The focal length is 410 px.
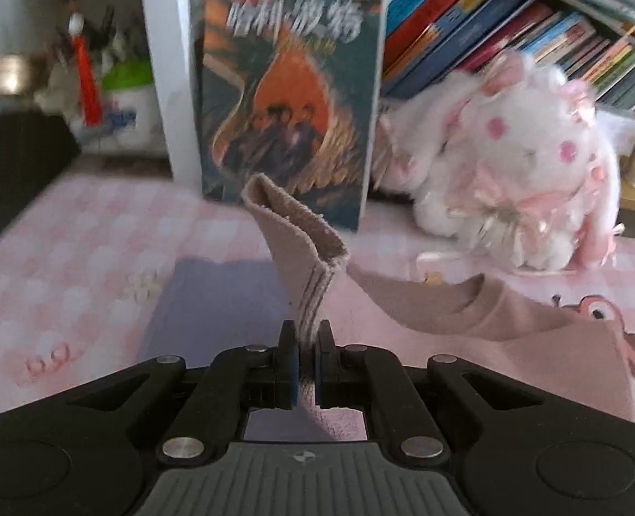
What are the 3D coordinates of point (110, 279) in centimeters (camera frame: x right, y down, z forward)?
(-17.5, 2.0, 31.5)

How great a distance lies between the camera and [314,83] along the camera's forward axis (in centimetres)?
30.5

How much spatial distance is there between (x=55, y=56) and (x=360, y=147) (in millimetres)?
512

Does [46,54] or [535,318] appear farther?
[46,54]

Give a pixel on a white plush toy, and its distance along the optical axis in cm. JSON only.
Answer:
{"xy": [511, 174], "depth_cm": 29.1}

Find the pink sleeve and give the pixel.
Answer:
[298,245]

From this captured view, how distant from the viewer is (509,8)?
321mm

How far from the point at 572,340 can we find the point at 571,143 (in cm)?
15.0

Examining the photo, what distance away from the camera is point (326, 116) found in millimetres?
314

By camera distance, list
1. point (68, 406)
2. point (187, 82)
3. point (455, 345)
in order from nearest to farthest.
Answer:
point (68, 406)
point (455, 345)
point (187, 82)

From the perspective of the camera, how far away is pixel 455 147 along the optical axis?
12.33 inches

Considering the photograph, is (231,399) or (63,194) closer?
(231,399)

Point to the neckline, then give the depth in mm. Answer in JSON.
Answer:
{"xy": [468, 305], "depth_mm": 294}

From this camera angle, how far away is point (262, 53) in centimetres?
30.9

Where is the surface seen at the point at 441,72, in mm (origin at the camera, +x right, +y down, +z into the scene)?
(128, -188, 373)

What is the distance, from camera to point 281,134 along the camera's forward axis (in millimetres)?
336

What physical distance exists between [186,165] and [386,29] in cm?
25.0

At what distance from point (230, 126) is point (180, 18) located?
11.3 centimetres

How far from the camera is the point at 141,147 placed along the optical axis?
0.469 meters

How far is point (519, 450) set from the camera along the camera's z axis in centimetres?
5.4
